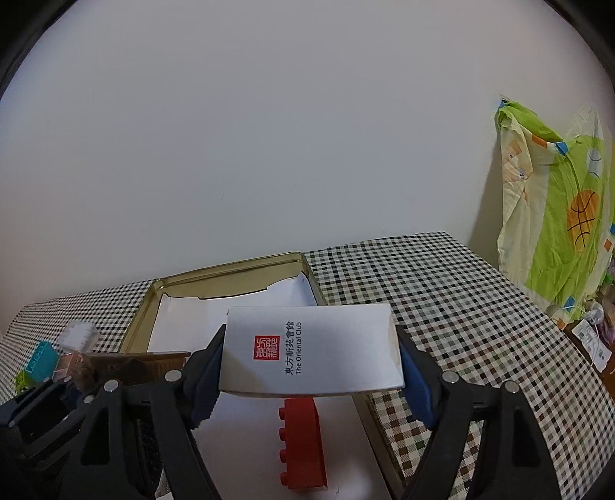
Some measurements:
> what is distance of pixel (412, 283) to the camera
~11.5in
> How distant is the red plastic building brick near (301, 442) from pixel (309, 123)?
~13.7in
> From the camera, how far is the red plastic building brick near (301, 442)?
~4.3in
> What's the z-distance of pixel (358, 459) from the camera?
~4.6in
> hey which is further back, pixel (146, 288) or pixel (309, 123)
pixel (146, 288)
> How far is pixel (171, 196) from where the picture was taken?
~12.0in
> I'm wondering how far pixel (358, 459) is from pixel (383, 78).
~17.2in
